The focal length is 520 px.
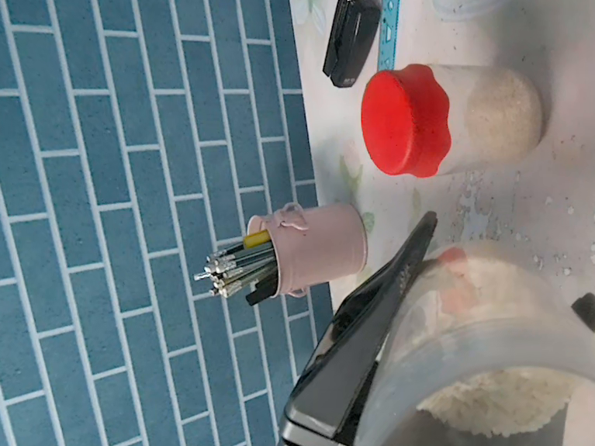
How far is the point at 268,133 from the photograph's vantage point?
32.01 inches

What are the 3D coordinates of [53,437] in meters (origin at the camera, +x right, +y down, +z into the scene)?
(-0.271, 0.242, 0.743)

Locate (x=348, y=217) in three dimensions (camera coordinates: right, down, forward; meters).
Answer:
(0.068, -0.005, 0.673)

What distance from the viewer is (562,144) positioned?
1.208 ft

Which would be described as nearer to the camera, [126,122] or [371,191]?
[371,191]

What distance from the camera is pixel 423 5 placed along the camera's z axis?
502 millimetres

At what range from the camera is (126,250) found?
75.8 cm

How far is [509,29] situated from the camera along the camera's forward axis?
40.4 centimetres

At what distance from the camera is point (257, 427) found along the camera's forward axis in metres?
0.840

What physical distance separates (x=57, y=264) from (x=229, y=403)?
0.909 ft

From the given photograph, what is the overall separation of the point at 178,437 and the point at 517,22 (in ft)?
2.204

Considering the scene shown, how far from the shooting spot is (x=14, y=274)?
0.719m

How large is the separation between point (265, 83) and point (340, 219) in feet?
0.802

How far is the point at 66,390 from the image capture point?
2.442 feet

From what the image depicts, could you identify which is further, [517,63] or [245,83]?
[245,83]

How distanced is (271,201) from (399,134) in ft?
1.596

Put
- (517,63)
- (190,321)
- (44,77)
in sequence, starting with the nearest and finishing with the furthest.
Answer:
1. (517,63)
2. (44,77)
3. (190,321)

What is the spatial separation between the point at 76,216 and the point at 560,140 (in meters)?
0.576

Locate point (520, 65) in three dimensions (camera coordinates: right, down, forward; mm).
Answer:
(178, -120, 397)

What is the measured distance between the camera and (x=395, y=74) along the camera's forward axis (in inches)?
13.57

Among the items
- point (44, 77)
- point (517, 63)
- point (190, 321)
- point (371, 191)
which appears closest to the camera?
point (517, 63)

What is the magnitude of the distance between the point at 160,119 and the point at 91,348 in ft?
0.910

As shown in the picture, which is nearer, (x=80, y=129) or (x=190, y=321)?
(x=80, y=129)
